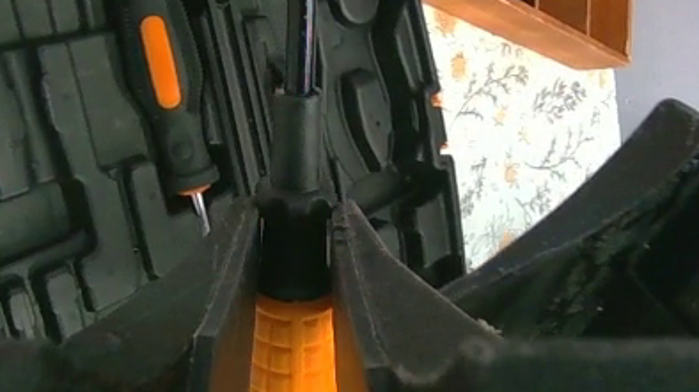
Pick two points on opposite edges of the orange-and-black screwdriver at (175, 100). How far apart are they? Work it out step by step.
Physical span ≈ 2.6 cm
Edges: (140, 106), (201, 97)
Span in pixels = √((201 − 140)² + (106 − 97)²) = 62 px
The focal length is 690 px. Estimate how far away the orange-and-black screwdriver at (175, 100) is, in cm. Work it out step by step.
Depth = focal length × physical span / span in pixels = 690 × 2.6 / 62 = 28.9 cm
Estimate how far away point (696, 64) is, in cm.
69.0
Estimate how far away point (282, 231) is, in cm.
13.3
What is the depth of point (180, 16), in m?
0.292
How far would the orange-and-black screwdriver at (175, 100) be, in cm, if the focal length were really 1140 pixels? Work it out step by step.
Depth = focal length × physical span / span in pixels = 1140 × 2.6 / 62 = 47.8 cm
